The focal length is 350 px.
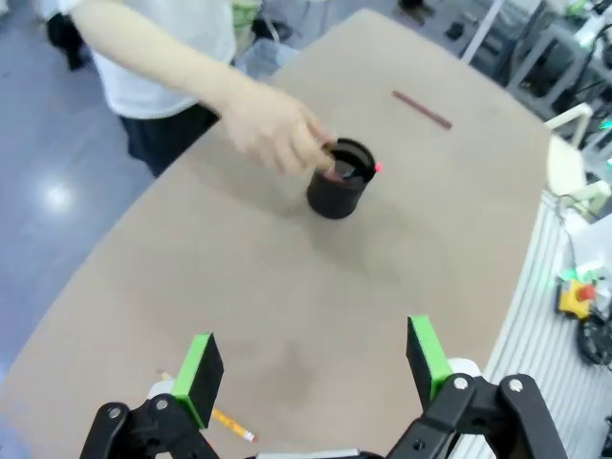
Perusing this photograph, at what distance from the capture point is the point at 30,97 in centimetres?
162.2

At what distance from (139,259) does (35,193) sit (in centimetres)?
152.4

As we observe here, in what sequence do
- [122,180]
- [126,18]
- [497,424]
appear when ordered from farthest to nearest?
[122,180]
[126,18]
[497,424]

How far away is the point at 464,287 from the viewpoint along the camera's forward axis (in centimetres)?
52.7

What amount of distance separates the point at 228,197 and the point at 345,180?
0.191m

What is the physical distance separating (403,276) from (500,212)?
25.7 cm

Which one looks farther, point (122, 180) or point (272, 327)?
point (122, 180)

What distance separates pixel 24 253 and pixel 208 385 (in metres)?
1.784

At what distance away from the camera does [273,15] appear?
2133mm

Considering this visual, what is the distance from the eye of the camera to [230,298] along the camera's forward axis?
0.472 metres

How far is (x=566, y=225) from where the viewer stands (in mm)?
780

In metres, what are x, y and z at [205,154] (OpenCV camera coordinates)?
(-0.172, -0.138, 0.550)

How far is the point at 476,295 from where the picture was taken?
0.525m

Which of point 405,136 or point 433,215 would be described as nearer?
point 433,215

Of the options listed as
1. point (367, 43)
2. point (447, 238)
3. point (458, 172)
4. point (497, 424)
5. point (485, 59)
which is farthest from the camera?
point (485, 59)

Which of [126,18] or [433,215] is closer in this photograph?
[126,18]

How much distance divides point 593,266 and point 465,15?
9.898 ft

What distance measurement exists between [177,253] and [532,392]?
47.7 centimetres

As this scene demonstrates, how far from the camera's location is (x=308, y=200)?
541 mm

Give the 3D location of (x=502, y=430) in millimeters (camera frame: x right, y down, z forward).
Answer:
(64, 64, 90)

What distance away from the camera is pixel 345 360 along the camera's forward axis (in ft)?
1.517

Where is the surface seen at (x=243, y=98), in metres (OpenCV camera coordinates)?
(-0.078, -0.164, 0.386)

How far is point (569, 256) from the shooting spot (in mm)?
743
